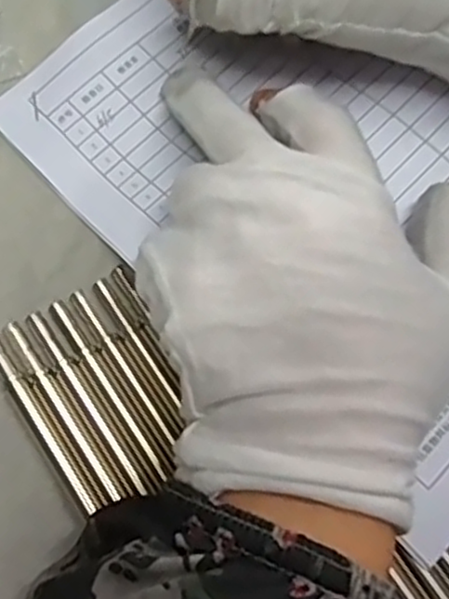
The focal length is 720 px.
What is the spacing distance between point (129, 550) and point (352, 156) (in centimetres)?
12.3

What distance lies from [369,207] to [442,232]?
0.102 feet

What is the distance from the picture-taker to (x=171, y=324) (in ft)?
0.622

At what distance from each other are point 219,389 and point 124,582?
0.165ft

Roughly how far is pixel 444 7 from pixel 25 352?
16.6 cm

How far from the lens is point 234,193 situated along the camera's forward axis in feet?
0.655

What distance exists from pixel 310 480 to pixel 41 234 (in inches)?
4.85

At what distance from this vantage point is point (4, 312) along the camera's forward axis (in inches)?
9.23

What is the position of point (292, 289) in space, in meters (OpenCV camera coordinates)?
(0.017, -0.003, 0.189)

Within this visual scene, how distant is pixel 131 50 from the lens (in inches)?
10.11

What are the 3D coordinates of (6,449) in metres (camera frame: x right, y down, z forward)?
(-0.069, 0.047, 0.228)

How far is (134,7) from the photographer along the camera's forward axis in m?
0.260

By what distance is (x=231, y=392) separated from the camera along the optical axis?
7.35 inches

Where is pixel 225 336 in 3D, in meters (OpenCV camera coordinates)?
(0.000, 0.009, 0.187)

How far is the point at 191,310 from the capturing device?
0.189 meters

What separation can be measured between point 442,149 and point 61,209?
0.434ft

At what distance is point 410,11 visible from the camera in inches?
8.32

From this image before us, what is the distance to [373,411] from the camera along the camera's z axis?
187 millimetres
